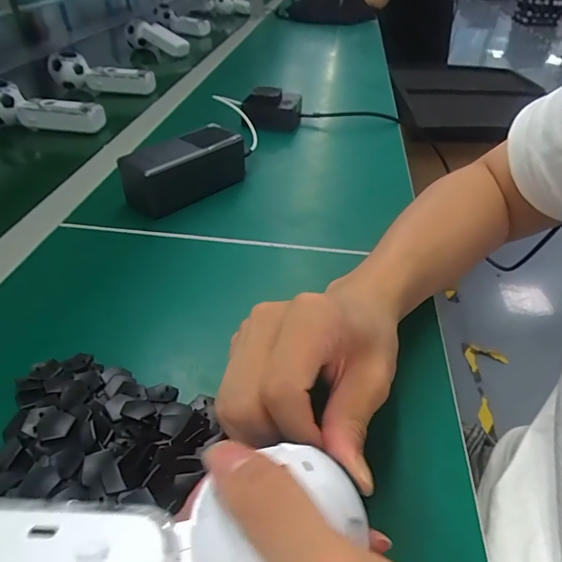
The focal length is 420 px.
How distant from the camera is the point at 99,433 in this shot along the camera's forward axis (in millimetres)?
230

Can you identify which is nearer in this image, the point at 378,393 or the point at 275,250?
the point at 378,393

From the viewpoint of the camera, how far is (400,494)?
0.218m

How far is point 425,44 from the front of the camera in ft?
4.751

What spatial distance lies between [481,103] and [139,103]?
916 millimetres

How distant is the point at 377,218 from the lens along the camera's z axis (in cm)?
76.7

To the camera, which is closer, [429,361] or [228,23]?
[429,361]

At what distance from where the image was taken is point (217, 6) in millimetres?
1451

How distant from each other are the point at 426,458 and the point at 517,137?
23.7 centimetres

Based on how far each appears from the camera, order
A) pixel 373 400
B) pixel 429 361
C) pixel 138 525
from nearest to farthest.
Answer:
1. pixel 138 525
2. pixel 373 400
3. pixel 429 361

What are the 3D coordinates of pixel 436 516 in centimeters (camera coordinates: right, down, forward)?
(7.7, 11.7, 21.1)

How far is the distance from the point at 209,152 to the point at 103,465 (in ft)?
1.032

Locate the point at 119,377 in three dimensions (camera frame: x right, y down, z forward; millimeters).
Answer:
(-102, 61, 267)

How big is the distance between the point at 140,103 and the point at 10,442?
2.311ft

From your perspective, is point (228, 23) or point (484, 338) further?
point (228, 23)

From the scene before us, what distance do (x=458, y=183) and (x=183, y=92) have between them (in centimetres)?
55.1

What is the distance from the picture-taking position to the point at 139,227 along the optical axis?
0.409 metres

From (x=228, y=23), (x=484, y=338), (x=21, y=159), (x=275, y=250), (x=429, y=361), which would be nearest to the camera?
(x=429, y=361)

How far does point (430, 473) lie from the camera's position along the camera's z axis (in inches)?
8.97

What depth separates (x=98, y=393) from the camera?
0.853ft

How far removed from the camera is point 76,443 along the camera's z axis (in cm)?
22.9

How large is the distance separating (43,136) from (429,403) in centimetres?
64.0

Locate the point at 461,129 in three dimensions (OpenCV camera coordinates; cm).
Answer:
(45.4, -38.0, 106.8)
